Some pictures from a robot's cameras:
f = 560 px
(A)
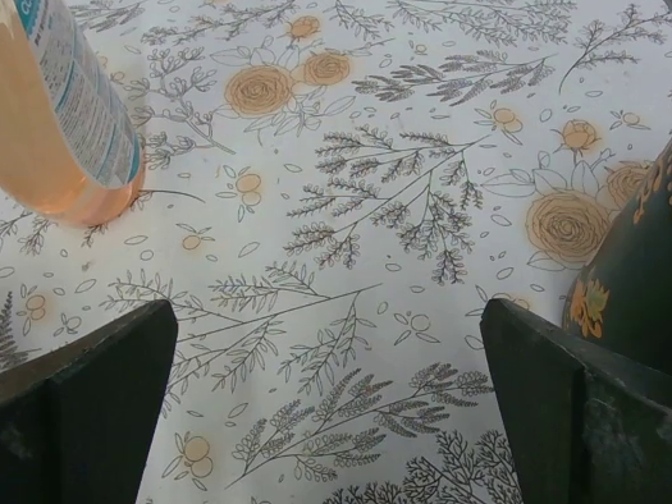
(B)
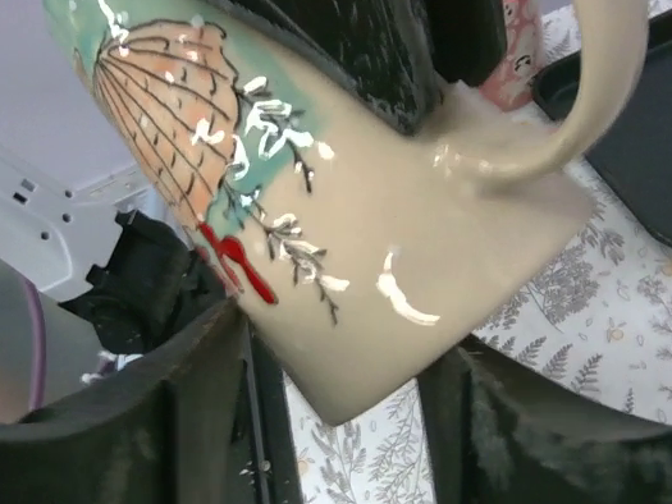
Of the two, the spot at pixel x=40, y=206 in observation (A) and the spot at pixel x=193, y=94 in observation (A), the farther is the spot at pixel x=193, y=94 in observation (A).
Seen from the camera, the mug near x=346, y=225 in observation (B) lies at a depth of 4.4 inches.
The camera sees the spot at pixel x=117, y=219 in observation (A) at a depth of 11.0 inches.
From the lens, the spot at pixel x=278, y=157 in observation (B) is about 4.6 inches away.
